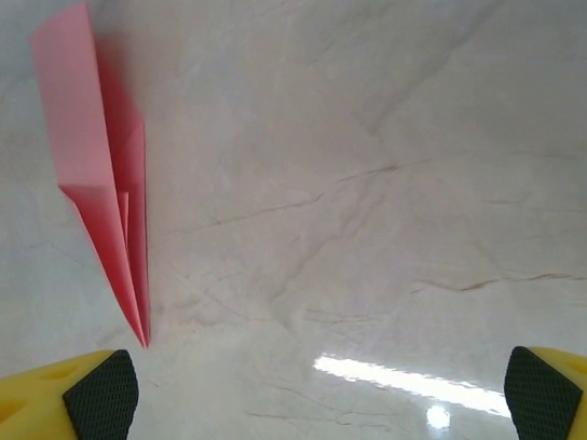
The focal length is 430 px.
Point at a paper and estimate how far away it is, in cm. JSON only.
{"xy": [94, 120], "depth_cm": 26.2}
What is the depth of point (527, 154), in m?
0.14
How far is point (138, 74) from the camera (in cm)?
23.8
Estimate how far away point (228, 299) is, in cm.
21.7
